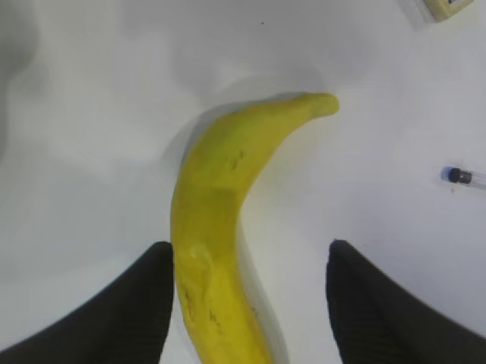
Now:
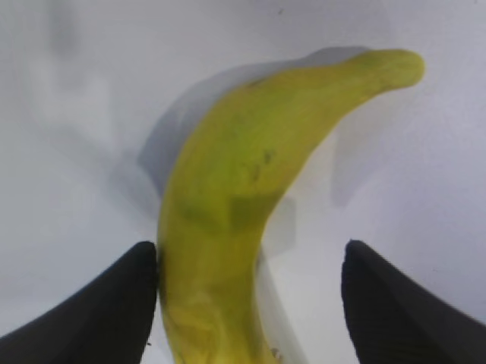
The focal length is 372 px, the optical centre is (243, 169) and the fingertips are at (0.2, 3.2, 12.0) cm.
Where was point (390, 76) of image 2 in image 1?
[317, 108]
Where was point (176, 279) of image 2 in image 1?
[182, 231]
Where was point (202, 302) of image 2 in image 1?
[200, 249]
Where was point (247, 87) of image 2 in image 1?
[230, 114]
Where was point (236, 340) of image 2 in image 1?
[222, 276]
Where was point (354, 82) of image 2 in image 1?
[295, 112]
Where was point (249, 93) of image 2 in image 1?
[231, 118]
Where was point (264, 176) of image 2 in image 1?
[240, 166]
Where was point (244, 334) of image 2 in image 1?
[227, 271]
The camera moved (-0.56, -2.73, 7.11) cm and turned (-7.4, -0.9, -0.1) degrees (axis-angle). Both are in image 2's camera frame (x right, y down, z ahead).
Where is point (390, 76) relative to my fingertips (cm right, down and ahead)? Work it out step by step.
Match in image 1: (317, 108)
Lens distortion: small
Corrected for the turn = (317, 108) rotated by (7.4, 0.9, 0.1) degrees = (326, 57)
Parallax in x = 326 - 390 = -64 px
Pixels from centre = 326 - 243 = 83 px
Depth = (focal length * move right - pixels from centre * move ahead) / parallax = (372 * (-0.56) - 83 * 7.11) / (-64) = (-208.32 - 590.13) / (-64) = -798.45 / (-64) = 12.5 cm
Right of the camera = (x - centre x) * depth / focal length = (390 - 243) * 12.5 / 372 = 4.9 cm
Down from the camera = (y - centre y) * depth / focal length = (76 - 169) * 12.5 / 372 = -3.1 cm
From the fingertips = (right, down, depth) - fingertips = (4.9, -3.1, 12.5) - (0.2, 3.2, 12.0) = (4.7, -6.3, 0.5) cm
Between the fingers? no
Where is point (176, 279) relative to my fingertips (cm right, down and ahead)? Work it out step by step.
Match in image 1: (182, 231)
Lens distortion: small
Corrected for the turn = (182, 231) rotated by (7.4, 0.9, 0.1) degrees = (189, 182)
Parallax in y = 182 - 279 = -97 px
Pixels from centre = 182 - 169 = 13 px
Depth = (focal length * move down - pixels from centre * move ahead) / parallax = (372 * (-2.73) - 13 * 7.11) / (-97) = (-1015.56 - 92.43) / (-97) = -1107.99 / (-97) = 11.4 cm
Right of the camera = (x - centre x) * depth / focal length = (176 - 243) * 11.4 / 372 = -2.1 cm
Down from the camera = (y - centre y) * depth / focal length = (279 - 169) * 11.4 / 372 = 3.4 cm
From the fingertips = (right, down, depth) - fingertips = (-2.1, 3.4, 11.4) - (0.2, 3.2, 12.0) = (-2.3, 0.2, -0.6) cm
Between the fingers? maybe
